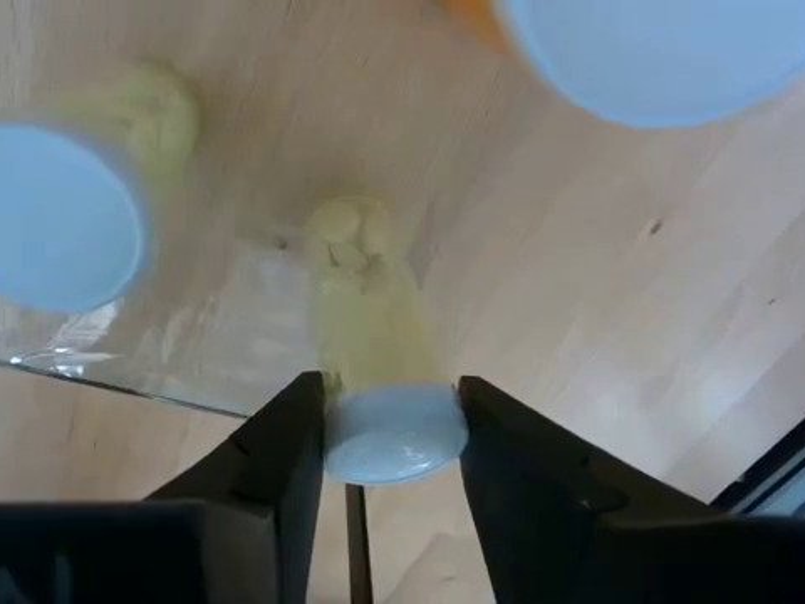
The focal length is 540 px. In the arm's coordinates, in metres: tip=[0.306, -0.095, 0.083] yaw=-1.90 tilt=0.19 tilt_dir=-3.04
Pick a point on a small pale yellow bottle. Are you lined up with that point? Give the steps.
Small pale yellow bottle: pixel (376, 363)
Where the gripper would land: (397, 402)
Error right in the picture: about -0.005 m
Error up in the picture: about 0.013 m
Picture right, in the arm's axes = (cos(yaw), sin(yaw)) = (cos(-1.90), sin(-1.90)) = (-0.323, -0.946)
Picture up, in the arm's axes = (-sin(yaw), cos(yaw)) = (0.946, -0.323)
Move = error right * picture right + error up * picture up = -0.005 * (-0.323, -0.946) + 0.013 * (0.946, -0.323) = (0.014, 0.001) m
Target = tip + move = (0.306, -0.095) + (0.014, 0.001) = (0.320, -0.094) m
Length of the move = sqrt(0.014^2 + 0.001^2) = 0.014 m
Lined up (within 0.02 m)? 0.014 < 0.02, so yes
